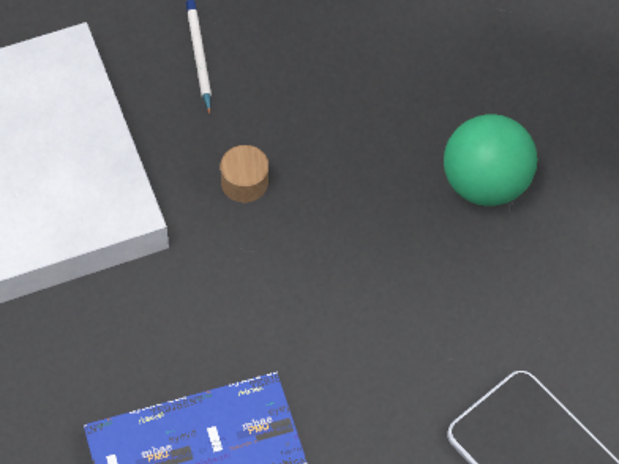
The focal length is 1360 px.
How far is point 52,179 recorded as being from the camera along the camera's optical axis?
0.988 m

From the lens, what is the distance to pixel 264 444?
0.926 m

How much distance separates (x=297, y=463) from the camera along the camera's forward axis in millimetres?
921

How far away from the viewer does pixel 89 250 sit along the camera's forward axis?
0.962m

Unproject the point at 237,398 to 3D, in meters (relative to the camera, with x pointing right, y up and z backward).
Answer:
(-0.050, -0.115, -0.940)

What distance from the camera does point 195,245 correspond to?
3.303 ft

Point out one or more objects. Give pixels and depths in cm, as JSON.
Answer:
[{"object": "ball", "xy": [490, 160], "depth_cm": 98.0}, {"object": "cylinder", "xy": [243, 174], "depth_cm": 100.6}, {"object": "box", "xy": [19, 171], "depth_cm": 99.0}]

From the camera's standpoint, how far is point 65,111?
1016 millimetres

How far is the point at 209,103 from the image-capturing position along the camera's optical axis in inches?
41.69

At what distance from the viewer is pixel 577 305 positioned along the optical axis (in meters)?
0.998
